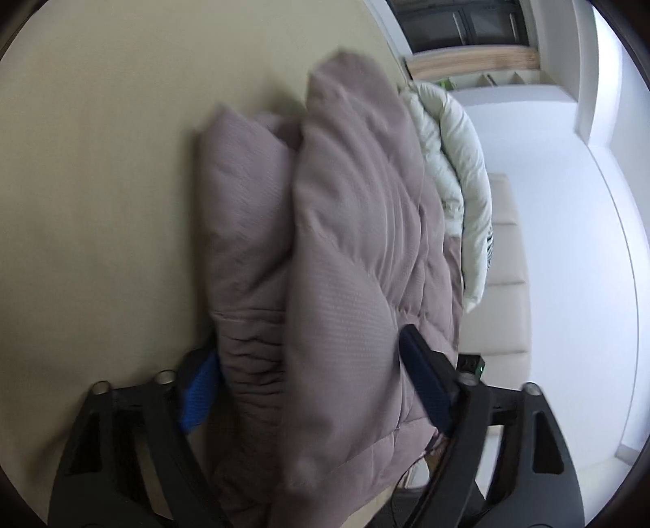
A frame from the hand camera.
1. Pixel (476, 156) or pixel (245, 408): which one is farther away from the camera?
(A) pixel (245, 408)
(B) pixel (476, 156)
B
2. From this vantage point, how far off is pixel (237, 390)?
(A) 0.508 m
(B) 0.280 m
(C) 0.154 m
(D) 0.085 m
D
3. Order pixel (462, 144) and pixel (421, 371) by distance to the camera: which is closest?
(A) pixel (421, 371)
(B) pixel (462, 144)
A
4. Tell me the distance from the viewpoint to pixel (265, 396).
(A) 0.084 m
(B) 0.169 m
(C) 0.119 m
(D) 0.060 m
A
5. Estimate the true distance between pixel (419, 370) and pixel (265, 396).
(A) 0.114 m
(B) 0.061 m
B
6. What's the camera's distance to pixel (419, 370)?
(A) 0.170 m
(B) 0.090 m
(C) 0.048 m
B
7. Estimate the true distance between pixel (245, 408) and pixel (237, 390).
0.009 m
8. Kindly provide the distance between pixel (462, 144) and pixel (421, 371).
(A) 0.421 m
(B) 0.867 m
B
